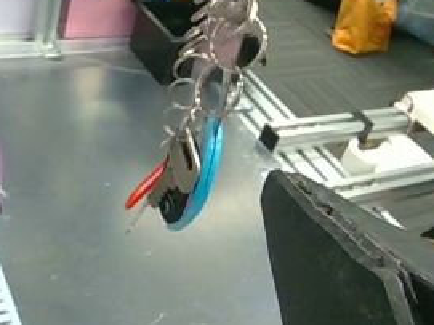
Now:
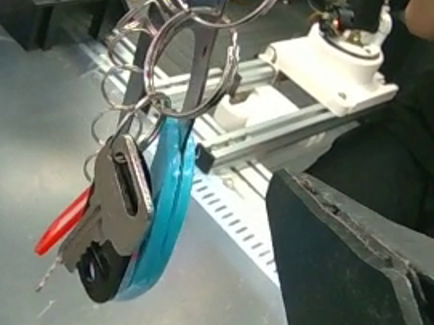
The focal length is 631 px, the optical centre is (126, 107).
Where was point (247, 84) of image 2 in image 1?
[380, 131]
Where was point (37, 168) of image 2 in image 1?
hidden
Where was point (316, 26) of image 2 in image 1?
out of view
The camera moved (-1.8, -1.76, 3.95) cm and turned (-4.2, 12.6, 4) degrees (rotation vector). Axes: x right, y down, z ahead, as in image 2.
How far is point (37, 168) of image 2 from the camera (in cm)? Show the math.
In image 1: hidden, so can't triangulate
Depth by eye ≈ 64.4 cm
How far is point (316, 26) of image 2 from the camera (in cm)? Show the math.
In image 1: out of view, so can't triangulate
Depth by eye ≈ 90.0 cm
